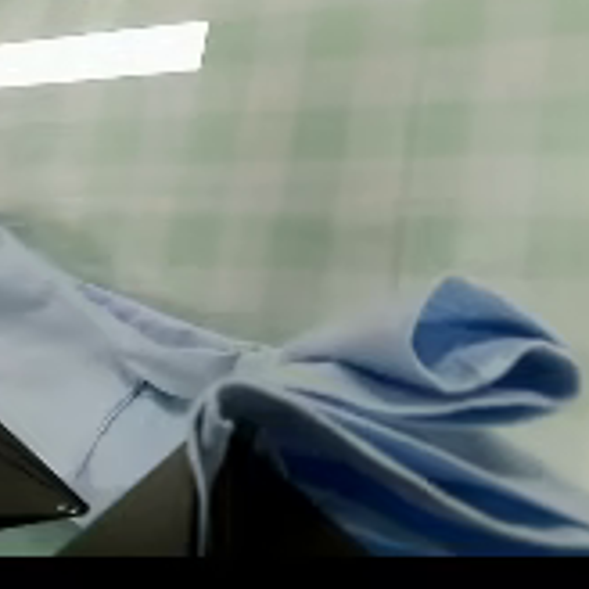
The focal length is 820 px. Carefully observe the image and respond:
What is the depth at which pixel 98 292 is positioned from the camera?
0.565m

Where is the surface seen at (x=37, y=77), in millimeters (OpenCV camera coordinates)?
(-209, -178, 657)

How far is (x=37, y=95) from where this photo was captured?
0.650 m

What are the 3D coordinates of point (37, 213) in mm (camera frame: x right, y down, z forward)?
(-195, -62, 611)

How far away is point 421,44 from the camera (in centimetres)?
55.3

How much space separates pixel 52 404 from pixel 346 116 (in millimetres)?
275

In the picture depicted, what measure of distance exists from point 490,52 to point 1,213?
0.371m

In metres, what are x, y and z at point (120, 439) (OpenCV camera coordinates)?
(-0.111, 0.093, 0.516)

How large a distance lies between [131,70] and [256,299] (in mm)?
225

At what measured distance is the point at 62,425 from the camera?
53.1 centimetres

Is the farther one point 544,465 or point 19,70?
point 19,70

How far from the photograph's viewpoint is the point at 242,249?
0.546 m

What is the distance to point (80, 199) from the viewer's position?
0.603 m

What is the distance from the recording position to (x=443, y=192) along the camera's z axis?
0.516 m

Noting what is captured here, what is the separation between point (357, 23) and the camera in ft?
1.883

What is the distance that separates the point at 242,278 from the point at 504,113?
0.190 metres

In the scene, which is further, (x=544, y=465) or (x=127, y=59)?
(x=127, y=59)

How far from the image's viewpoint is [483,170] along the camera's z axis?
512mm

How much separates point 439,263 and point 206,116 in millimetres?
205

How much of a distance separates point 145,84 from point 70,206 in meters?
0.109
